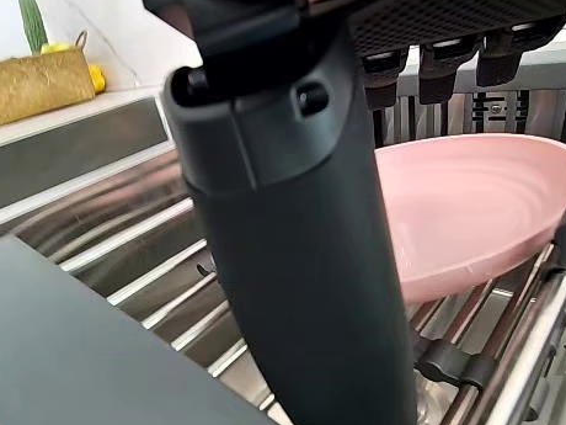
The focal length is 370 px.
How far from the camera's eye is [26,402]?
9.5 centimetres

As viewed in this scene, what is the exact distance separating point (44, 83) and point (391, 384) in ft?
2.877

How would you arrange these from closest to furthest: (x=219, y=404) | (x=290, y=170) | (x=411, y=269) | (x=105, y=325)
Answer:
(x=290, y=170) < (x=219, y=404) < (x=105, y=325) < (x=411, y=269)

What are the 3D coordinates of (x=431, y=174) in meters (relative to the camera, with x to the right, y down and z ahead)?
(0.118, -0.030, 0.302)

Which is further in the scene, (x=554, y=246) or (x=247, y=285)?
(x=554, y=246)

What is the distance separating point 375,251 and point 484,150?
27.5cm

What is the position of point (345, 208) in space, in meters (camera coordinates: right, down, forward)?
(0.008, 0.000, 0.048)

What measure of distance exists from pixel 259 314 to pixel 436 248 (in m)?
0.206

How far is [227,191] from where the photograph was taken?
0.047 m

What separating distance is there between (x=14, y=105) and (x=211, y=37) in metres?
0.870

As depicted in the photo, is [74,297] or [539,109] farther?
[539,109]

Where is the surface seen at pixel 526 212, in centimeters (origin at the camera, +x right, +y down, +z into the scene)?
(14.3, 0.0, 22.3)

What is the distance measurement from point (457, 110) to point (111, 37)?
2.216ft

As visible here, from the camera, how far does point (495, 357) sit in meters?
0.128

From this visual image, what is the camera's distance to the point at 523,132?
0.351 metres

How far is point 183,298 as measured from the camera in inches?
9.87

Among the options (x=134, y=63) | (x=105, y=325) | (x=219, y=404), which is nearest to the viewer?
(x=219, y=404)

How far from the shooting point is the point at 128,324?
0.344 feet

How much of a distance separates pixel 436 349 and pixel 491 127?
0.297m

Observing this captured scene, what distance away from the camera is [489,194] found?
0.255 metres

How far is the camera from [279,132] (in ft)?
0.150

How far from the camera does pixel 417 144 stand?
33.0 cm

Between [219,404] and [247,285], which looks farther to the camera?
[219,404]
